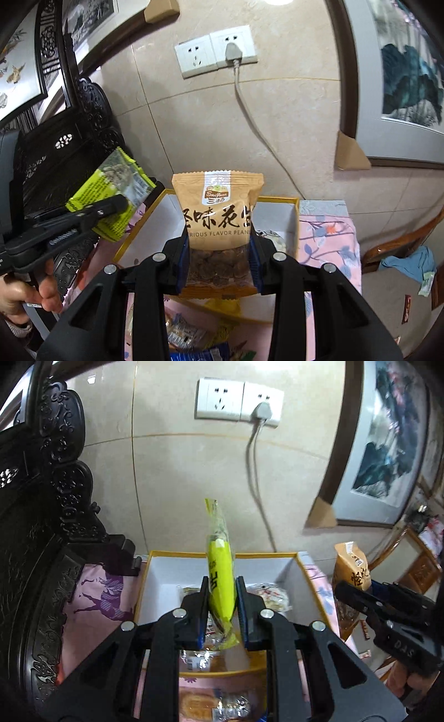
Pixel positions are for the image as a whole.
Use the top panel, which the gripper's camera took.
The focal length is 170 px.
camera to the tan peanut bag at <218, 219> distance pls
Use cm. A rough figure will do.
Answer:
10
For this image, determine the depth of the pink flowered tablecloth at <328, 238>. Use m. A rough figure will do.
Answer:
0.33
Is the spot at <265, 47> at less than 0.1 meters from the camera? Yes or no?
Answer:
No
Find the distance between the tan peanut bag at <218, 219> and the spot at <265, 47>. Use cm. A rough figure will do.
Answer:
34
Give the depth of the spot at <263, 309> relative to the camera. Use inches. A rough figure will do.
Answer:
10
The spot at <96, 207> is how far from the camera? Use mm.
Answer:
134
